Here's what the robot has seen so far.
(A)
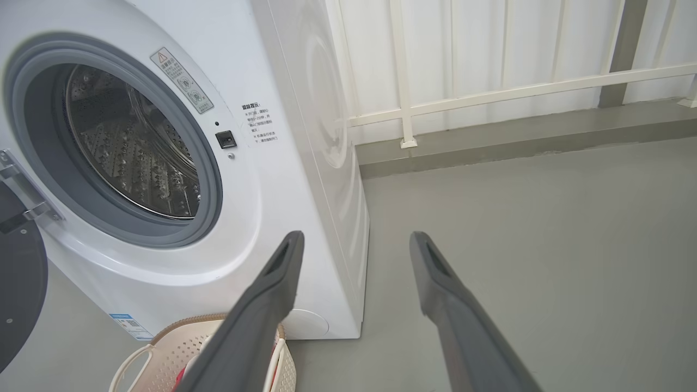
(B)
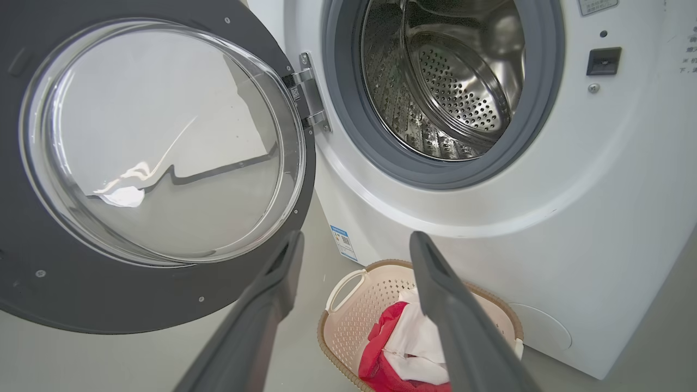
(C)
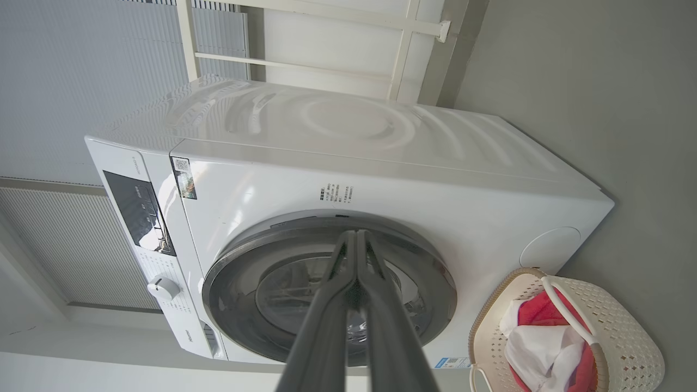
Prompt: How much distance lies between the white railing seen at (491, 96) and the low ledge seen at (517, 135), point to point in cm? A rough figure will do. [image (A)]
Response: approximately 20 centimeters

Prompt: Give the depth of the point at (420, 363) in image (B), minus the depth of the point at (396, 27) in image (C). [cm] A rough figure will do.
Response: -65 centimeters

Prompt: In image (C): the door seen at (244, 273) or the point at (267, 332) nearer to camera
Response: the door seen at (244, 273)

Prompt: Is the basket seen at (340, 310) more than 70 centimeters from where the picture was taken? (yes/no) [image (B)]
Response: no

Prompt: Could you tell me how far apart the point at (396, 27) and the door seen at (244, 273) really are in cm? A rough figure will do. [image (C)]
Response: approximately 111 centimeters

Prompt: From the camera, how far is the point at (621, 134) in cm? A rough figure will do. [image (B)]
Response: approximately 23 centimeters

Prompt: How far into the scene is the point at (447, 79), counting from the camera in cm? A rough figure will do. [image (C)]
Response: approximately 104 centimeters

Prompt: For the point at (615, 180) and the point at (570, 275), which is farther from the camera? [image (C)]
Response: the point at (570, 275)

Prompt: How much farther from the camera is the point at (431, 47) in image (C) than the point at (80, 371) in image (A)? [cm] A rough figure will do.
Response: 48 centimeters

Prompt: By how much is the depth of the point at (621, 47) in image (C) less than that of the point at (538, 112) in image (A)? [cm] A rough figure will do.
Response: 79 centimeters

